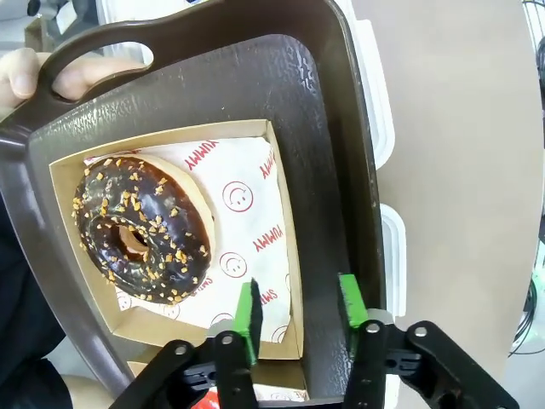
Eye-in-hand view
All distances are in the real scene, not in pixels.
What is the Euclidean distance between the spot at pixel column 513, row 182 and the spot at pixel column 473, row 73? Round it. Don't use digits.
Sixteen centimetres
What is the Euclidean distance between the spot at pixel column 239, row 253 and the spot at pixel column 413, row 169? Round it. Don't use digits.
Twenty-nine centimetres
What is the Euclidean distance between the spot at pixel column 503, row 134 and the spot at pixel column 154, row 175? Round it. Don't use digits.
Forty-two centimetres
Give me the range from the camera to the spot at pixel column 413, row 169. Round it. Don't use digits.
Thirty-six centimetres
